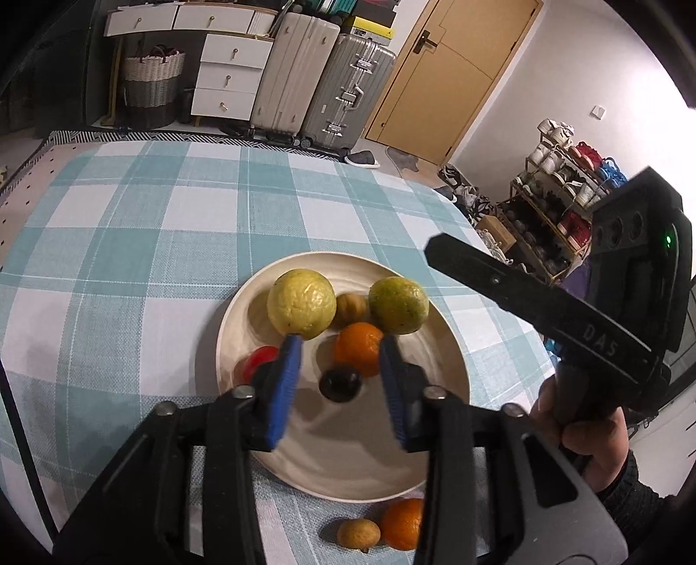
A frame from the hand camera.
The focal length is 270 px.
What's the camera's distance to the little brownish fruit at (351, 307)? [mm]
263 millimetres.

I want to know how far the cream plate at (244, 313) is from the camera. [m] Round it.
0.22 metres.

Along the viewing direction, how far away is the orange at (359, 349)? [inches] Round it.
9 inches.

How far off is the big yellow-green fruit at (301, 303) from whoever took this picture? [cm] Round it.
21 centimetres.

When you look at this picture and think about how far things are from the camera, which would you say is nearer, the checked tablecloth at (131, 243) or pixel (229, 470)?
Pixel (229, 470).

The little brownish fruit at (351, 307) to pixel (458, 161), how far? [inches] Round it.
124 inches.

